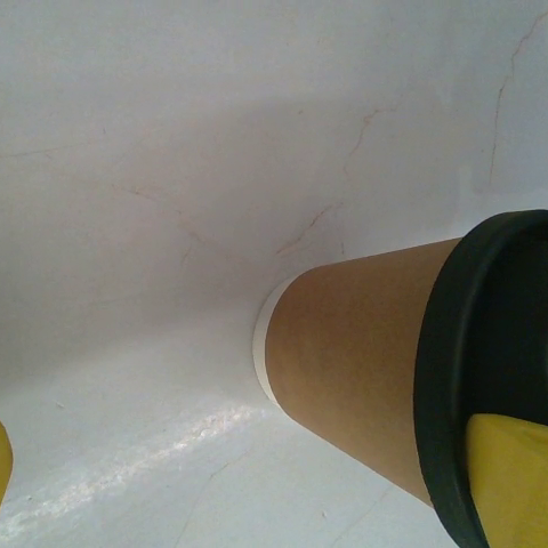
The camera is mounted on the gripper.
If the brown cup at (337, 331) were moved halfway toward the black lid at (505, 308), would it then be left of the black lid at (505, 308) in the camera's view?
Yes.

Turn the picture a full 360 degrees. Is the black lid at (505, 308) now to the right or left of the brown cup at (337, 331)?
Right.

